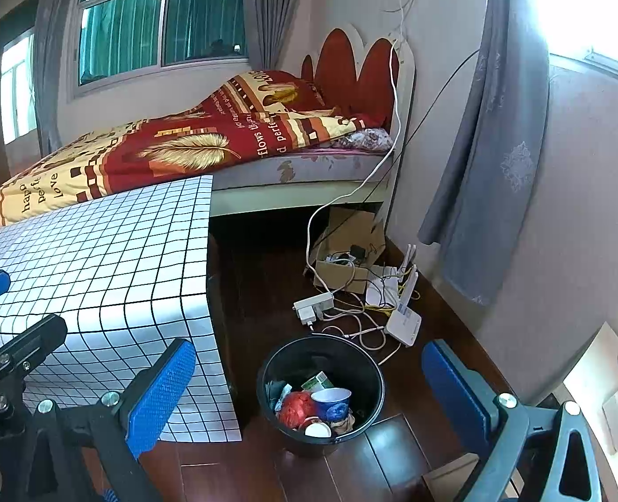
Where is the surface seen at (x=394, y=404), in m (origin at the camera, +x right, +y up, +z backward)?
(0.240, -0.427, -0.642)

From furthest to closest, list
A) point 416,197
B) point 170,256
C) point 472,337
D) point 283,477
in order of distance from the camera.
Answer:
point 416,197 > point 472,337 > point 283,477 > point 170,256

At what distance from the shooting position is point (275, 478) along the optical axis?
1.520 feet

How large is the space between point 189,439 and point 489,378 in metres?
0.895

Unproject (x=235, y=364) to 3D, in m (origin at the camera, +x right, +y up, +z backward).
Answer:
(-0.218, -0.332, -0.726)

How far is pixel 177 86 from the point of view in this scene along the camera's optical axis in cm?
170.2

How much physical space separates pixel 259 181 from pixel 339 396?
698mm

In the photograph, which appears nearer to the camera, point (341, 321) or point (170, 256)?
point (170, 256)

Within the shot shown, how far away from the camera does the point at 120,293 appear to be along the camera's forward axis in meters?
0.337

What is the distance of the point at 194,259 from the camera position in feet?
1.363

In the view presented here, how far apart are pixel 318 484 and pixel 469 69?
3.965ft

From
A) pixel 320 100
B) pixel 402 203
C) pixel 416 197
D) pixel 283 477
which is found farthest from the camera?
pixel 320 100

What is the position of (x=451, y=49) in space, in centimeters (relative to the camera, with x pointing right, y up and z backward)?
(46.9, 67.4, -61.9)

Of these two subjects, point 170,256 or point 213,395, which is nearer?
point 170,256

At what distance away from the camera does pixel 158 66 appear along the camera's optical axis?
5.106 feet

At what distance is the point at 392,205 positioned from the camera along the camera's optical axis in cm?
114.7

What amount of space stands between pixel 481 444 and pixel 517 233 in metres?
0.576

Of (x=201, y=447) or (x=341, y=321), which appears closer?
(x=201, y=447)

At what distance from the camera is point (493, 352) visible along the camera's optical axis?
66.1cm

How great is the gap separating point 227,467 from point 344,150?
3.436ft

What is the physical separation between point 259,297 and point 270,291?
50 millimetres

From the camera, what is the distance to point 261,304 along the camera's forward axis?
938mm

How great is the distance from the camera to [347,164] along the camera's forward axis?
3.127 feet
